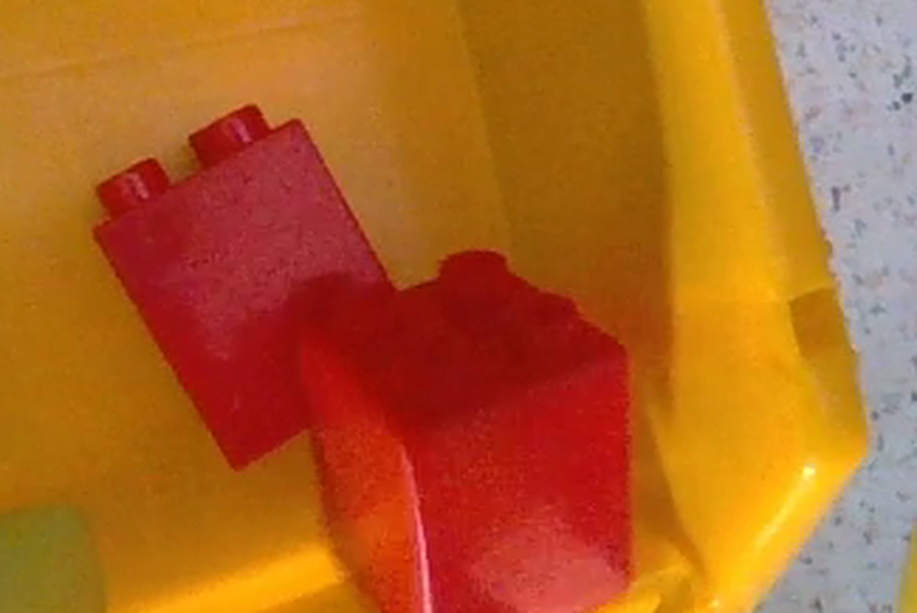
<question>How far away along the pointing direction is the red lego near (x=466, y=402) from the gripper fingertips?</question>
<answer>28 mm.</answer>
